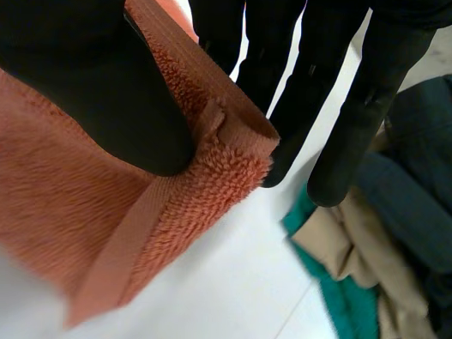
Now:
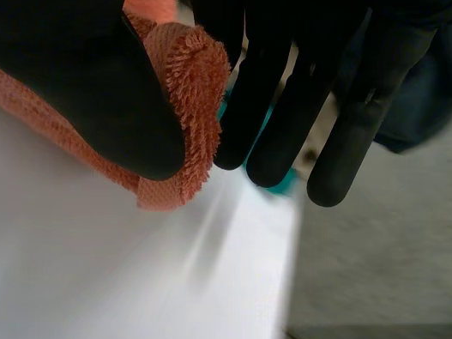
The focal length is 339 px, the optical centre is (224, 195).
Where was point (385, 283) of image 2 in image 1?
out of view
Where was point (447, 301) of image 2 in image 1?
out of view
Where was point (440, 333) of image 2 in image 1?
out of view
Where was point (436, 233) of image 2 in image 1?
out of view
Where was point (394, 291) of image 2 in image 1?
out of view
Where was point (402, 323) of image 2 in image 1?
out of view
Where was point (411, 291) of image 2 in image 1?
out of view
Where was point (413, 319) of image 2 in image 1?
out of view
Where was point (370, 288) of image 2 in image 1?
out of view
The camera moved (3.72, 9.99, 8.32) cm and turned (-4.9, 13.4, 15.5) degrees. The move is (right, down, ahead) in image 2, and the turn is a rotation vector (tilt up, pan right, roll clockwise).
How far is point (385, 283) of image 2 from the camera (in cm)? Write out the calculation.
Same point in image 1: out of view, so can't triangulate
Estimated depth ≈ 97.9 cm
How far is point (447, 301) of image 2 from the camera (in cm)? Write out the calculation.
Same point in image 1: out of view, so can't triangulate
Estimated depth ≈ 95.5 cm
